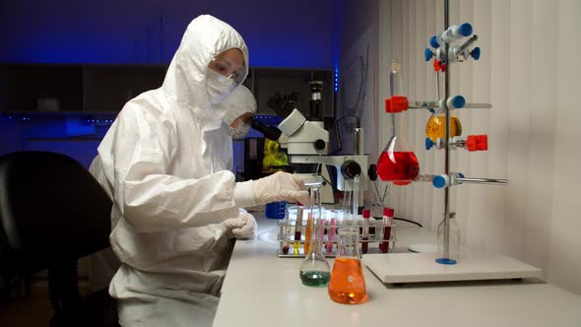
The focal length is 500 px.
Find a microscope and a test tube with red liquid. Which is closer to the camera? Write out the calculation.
Microscope: pixel (317, 144), depth: about 127.0 cm
Test tube with red liquid: pixel (386, 228), depth: about 114.4 cm
Compare the depths: 114.4 < 127.0
Closer: test tube with red liquid
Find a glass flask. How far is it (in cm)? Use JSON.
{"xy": [397, 146], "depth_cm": 100.6}
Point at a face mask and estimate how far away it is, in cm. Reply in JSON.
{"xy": [218, 87], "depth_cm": 138.0}
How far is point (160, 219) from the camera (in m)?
1.101
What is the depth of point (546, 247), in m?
1.011
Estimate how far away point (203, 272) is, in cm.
124.3
